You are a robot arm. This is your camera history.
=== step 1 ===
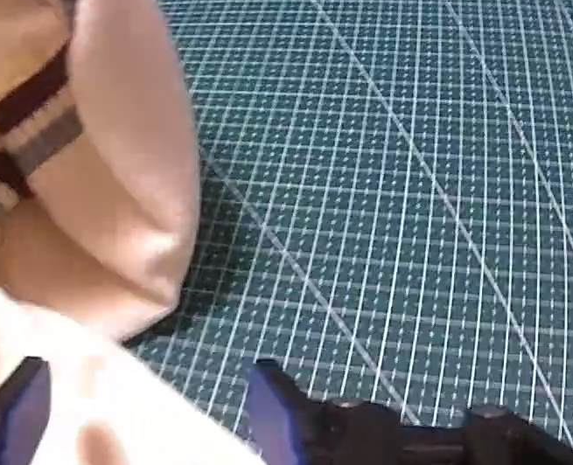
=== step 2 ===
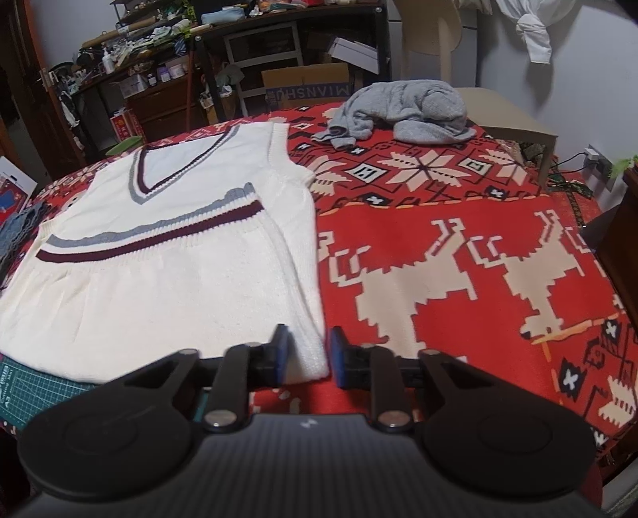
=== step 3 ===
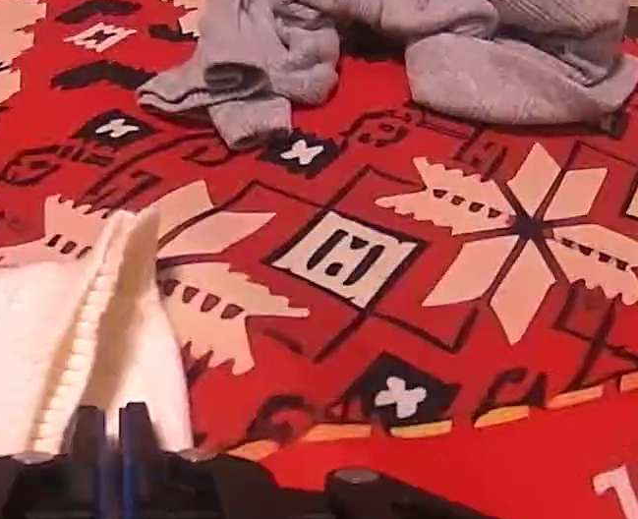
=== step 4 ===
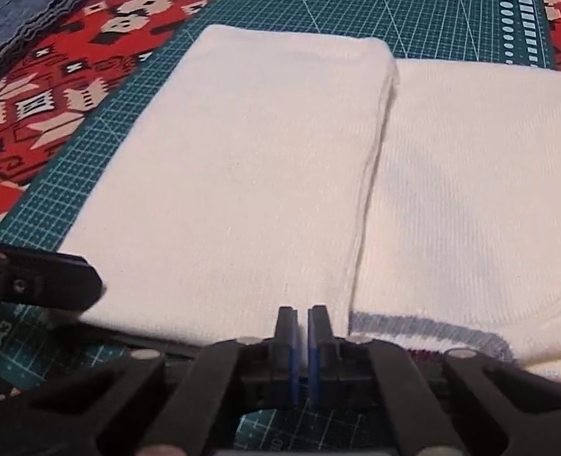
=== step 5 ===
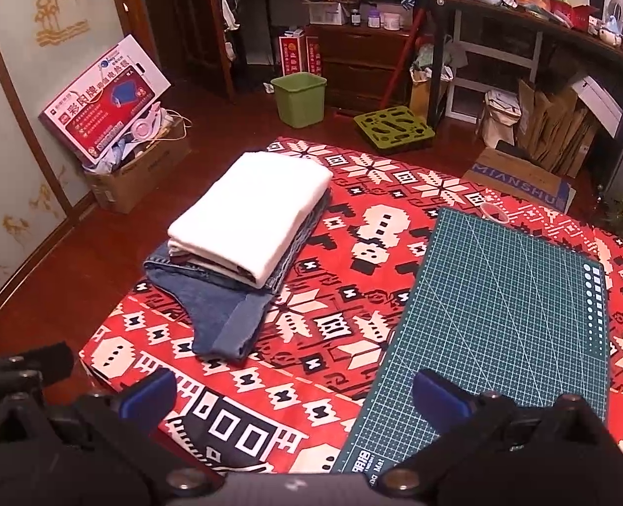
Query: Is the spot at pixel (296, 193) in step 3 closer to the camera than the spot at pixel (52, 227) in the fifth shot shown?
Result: yes
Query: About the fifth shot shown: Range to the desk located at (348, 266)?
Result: 515 mm
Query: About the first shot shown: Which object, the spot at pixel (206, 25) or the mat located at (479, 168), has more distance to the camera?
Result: the spot at pixel (206, 25)
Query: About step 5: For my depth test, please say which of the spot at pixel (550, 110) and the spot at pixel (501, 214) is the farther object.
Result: the spot at pixel (550, 110)
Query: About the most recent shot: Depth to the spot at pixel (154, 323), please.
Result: 462 mm
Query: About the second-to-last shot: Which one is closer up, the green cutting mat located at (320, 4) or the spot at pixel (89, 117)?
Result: the spot at pixel (89, 117)
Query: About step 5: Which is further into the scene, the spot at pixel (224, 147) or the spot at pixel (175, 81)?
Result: the spot at pixel (175, 81)
